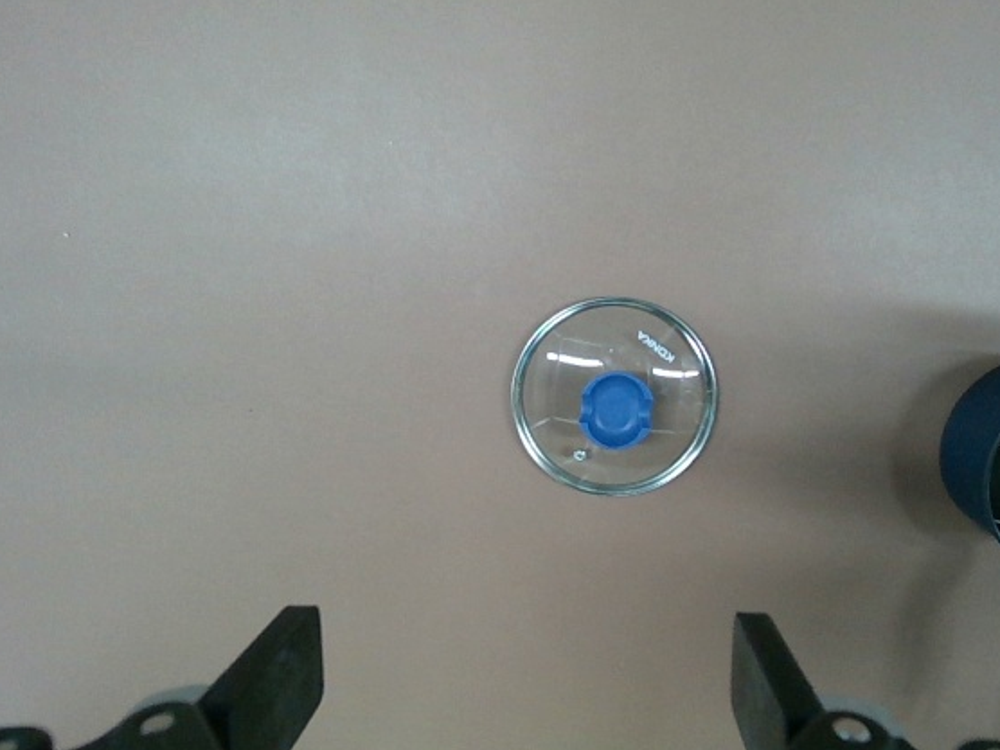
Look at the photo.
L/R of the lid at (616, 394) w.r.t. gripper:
right
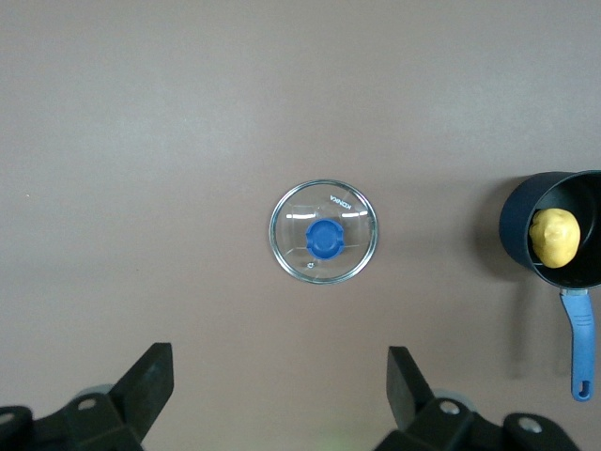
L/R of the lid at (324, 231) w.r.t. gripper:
right
